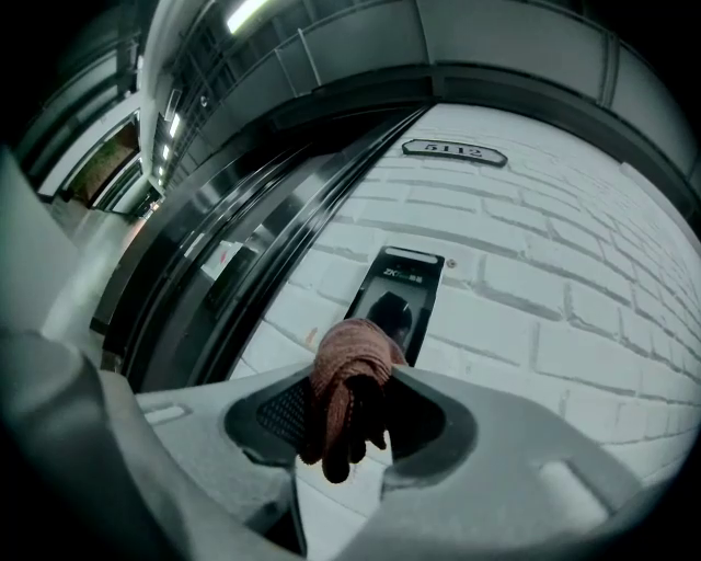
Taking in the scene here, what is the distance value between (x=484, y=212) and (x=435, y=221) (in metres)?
0.086

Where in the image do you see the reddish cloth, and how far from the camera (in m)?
(348,378), 0.076 m

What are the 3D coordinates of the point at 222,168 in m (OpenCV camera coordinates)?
(-1.527, -1.323, 1.427)

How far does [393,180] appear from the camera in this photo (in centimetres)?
29.7

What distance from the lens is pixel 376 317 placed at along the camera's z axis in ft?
0.473

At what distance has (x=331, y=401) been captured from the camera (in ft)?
0.241

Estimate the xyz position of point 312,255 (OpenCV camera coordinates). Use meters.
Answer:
(-0.059, -0.036, 0.239)

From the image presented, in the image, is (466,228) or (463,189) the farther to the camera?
(463,189)

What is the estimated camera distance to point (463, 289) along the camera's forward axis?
158mm

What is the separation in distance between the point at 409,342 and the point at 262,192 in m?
1.219

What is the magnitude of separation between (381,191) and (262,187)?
1.028m

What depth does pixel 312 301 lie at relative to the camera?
200 mm

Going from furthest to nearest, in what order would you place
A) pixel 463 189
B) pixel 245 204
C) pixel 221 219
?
1. pixel 245 204
2. pixel 221 219
3. pixel 463 189

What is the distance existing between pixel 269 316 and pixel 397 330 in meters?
0.165

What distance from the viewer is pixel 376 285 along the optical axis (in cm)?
16.0

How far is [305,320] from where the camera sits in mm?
189

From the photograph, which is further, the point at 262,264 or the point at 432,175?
the point at 432,175

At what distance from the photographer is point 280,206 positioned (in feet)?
0.877
